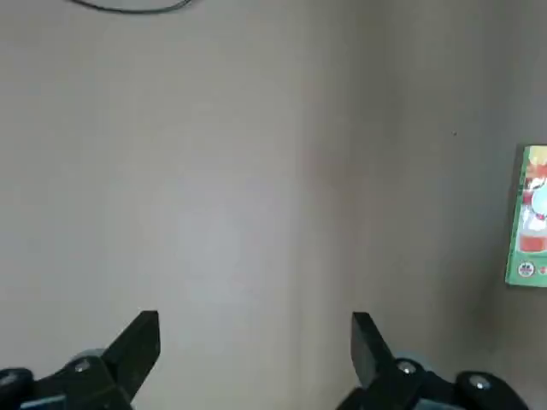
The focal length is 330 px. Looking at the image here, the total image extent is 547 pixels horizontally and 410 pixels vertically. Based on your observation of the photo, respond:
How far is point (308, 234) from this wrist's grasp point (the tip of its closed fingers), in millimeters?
429

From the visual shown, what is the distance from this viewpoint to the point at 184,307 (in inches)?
23.63

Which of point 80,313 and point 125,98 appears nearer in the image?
point 125,98

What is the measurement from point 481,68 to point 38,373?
3.152ft

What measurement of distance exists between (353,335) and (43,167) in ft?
2.069

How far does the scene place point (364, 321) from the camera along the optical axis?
0.415 ft

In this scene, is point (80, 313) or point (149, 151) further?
point (80, 313)

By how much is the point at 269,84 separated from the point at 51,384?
52.4 centimetres

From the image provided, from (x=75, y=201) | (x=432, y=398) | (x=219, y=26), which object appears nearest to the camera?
(x=432, y=398)

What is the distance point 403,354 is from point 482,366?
14.8 centimetres

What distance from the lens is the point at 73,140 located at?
0.566 meters

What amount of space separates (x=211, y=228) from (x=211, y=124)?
0.178m

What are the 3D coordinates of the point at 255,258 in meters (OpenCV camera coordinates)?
(-0.034, 0.086, 0.587)

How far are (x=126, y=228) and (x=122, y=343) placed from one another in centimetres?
51.7

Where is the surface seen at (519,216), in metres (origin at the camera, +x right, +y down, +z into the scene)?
(0.416, 0.012, 0.559)

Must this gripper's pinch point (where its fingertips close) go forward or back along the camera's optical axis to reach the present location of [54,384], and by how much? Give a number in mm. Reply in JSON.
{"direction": "back", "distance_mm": 61}

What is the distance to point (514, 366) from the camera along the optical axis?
605 millimetres

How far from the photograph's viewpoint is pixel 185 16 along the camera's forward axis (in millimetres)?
537

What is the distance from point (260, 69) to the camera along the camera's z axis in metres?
0.546

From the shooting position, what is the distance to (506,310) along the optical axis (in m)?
0.591

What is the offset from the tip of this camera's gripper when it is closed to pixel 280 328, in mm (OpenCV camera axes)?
(19, 166, 447)

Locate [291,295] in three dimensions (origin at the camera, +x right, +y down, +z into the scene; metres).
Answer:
(0.030, 0.153, 0.594)

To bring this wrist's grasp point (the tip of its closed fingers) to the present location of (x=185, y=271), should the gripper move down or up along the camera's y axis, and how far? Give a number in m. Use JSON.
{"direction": "down", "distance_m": 0.059}

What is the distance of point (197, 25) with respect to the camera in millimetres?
538

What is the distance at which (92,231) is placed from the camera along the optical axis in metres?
0.586

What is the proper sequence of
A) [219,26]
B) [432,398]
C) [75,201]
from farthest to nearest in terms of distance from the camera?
[75,201] → [219,26] → [432,398]

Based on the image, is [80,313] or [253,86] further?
[80,313]
